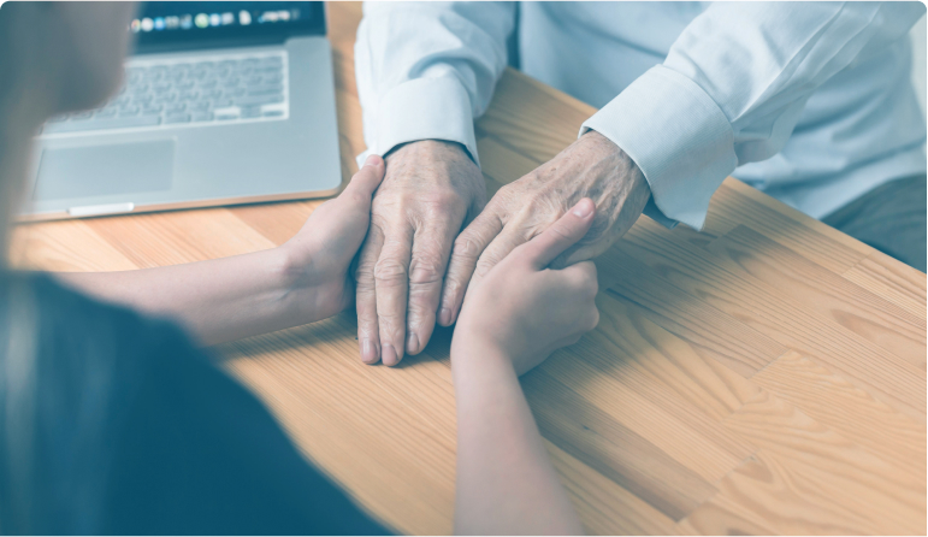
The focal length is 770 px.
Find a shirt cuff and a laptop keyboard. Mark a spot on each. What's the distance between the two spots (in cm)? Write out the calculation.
Shirt cuff: pixel (671, 142), depth ≈ 51.8 cm
Laptop keyboard: pixel (188, 94), depth ≈ 63.3 cm
Difference across the image ≈ 37.2 cm
Depth difference = 63.3 - 51.8 = 11.5 cm
Straight-line distance = sqrt(difference across the image^2 + depth difference^2) = sqrt(37.2^2 + 11.5^2) = 38.9 cm
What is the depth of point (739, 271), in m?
0.520
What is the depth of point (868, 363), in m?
0.464
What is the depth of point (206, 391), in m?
0.325
